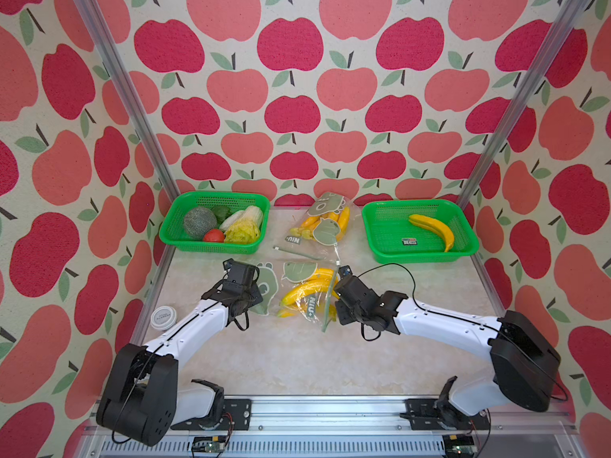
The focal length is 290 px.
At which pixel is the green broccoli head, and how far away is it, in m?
(198, 220), 1.048 m
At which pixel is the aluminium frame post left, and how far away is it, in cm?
(141, 116), 94.2 cm
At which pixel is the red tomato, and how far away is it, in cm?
(214, 235), 105.8 cm
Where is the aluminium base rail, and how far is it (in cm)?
(527, 434), 78.7 cm
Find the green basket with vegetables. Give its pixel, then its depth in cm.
(213, 221), 108.0 cm
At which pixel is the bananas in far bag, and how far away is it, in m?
(306, 229), 1.089 m
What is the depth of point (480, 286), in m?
1.008
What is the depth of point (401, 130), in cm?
101.6
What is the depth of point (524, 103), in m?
0.891
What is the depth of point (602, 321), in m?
0.659
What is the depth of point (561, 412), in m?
0.782
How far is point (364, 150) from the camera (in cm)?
108.2
